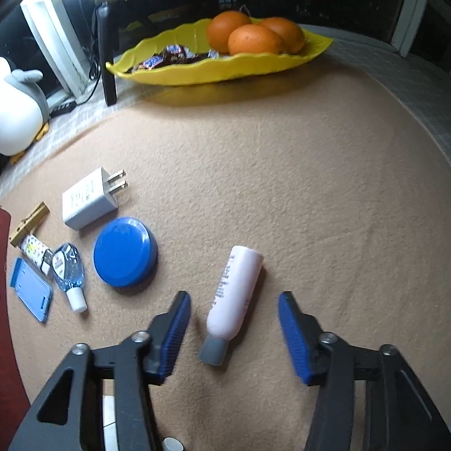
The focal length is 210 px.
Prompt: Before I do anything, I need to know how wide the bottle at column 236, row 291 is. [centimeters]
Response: 2.0

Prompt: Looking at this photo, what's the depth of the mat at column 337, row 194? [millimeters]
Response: 155

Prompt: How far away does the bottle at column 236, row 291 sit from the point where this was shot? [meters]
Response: 0.117

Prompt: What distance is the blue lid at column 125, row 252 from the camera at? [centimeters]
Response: 13.2

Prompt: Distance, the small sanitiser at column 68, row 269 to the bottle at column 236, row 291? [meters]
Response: 0.130

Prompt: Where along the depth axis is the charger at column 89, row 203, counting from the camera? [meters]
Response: 0.137

